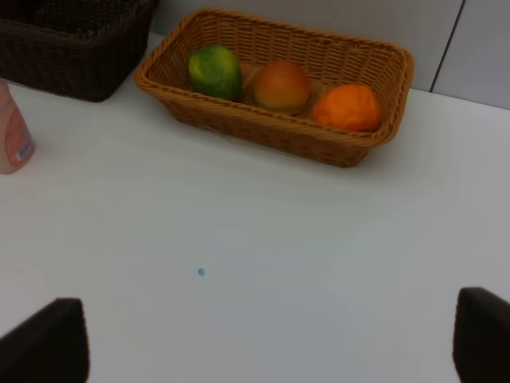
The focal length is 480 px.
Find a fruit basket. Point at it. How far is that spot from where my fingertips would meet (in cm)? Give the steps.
Where the fingertips would meet: pixel (267, 314), depth ≈ 12.0 cm
Fruit basket: pixel (335, 60), depth ≈ 59.1 cm
Ahead = object depth - fingertip depth = 59.1 - 12.0 = 47.1 cm
Right of the fingertips ≈ 9.2 cm
Down from the fingertips ≈ -19.1 cm
Distance = √(ahead² + right² + down²) = √(47.1² + 9.2² + (-19.1)²) = 51.7 cm
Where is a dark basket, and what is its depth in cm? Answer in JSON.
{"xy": [73, 48], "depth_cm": 50.7}
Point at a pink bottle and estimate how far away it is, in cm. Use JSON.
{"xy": [17, 143], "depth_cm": 48.9}
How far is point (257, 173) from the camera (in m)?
0.522
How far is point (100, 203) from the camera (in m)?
0.481
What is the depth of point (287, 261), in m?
0.450
